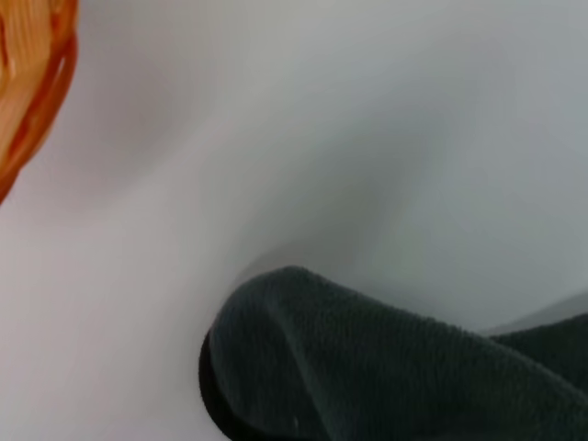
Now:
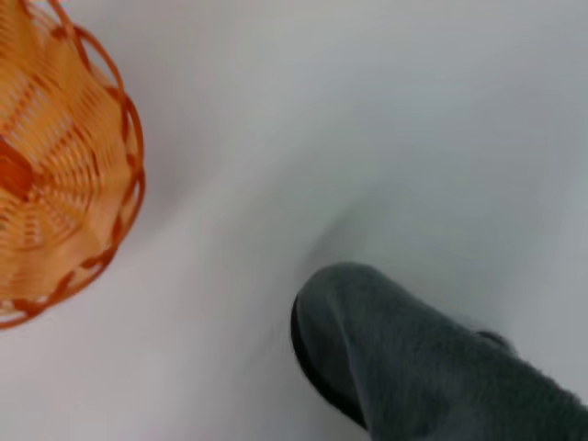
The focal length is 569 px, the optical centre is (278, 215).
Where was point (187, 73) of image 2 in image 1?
out of view
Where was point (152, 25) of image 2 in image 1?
out of view
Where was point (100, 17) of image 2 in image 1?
out of view
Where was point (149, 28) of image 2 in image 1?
out of view
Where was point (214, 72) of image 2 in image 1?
out of view
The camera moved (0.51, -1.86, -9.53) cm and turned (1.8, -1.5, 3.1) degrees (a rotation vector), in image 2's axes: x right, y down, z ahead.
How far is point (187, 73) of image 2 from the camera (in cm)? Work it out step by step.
Match in image 1: out of view, so can't triangulate
Depth by eye: about 27.4 cm
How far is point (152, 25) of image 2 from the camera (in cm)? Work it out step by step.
Match in image 1: out of view, so can't triangulate
Depth by eye: about 27.7 cm
